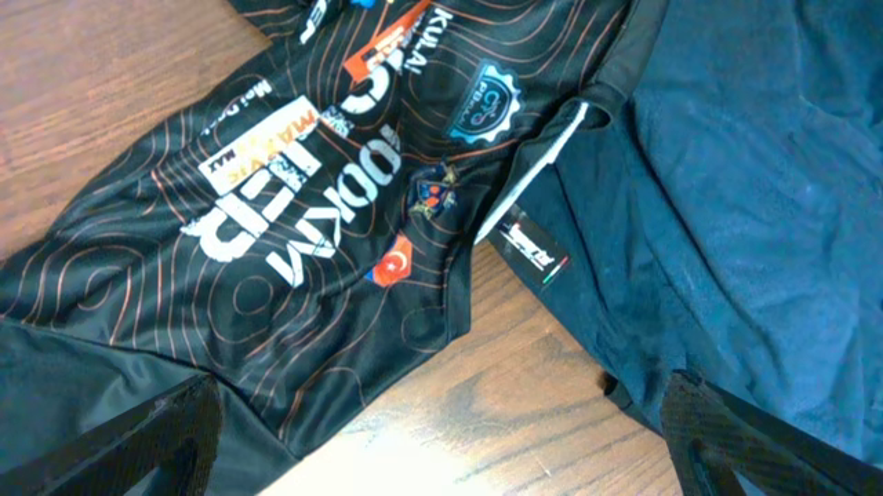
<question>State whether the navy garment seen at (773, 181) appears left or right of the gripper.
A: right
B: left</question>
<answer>A</answer>
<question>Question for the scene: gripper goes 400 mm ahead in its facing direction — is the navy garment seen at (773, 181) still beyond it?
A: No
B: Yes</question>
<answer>A</answer>
